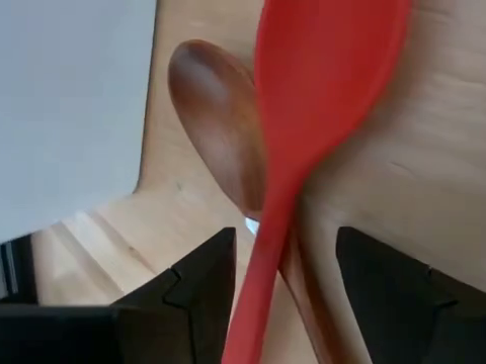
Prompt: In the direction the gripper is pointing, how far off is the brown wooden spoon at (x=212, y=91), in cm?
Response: around 1.3cm

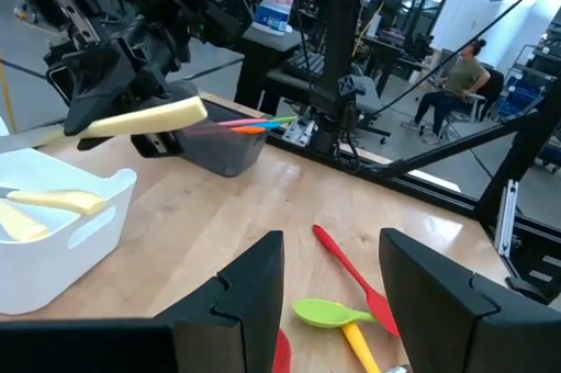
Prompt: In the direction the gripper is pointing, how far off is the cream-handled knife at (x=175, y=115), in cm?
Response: around 15.3cm

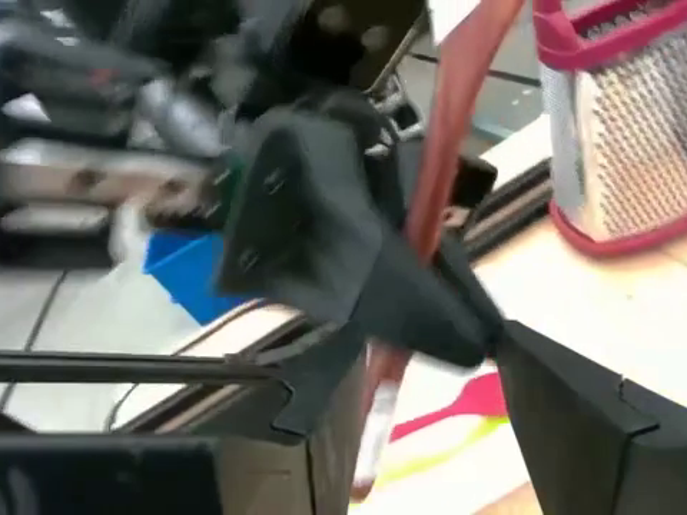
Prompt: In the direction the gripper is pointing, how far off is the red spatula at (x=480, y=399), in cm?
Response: around 19.1cm

